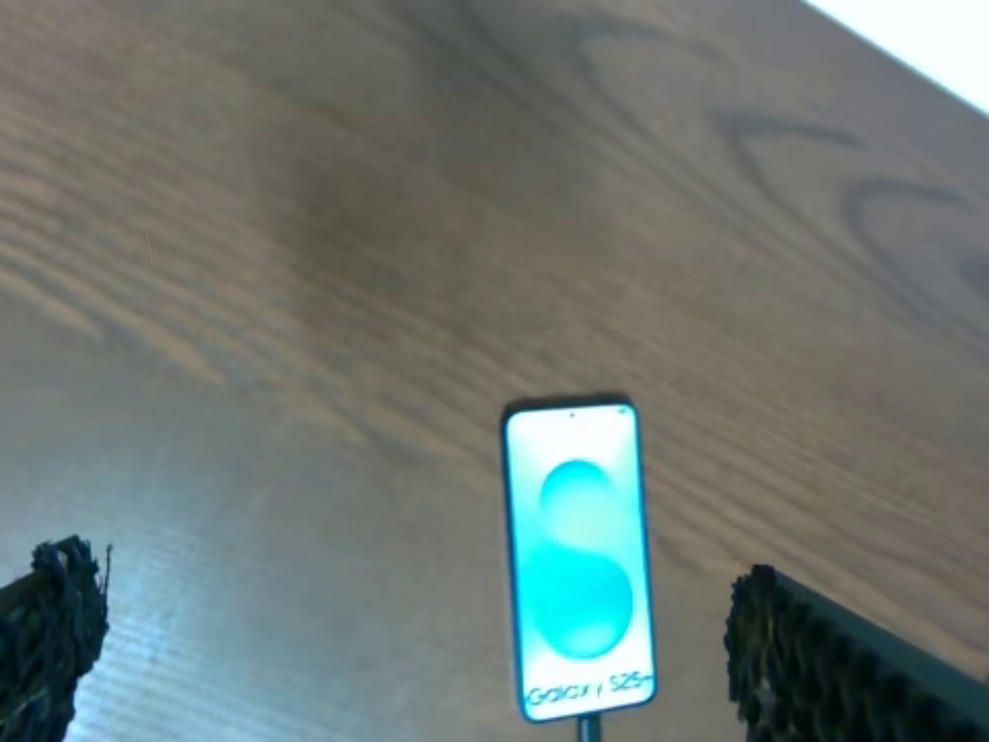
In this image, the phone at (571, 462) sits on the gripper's right.
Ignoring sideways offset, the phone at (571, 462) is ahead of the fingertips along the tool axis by 0.22m.
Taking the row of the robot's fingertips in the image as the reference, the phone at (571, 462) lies above it.
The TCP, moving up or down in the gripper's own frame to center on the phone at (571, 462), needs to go 0.12m down.
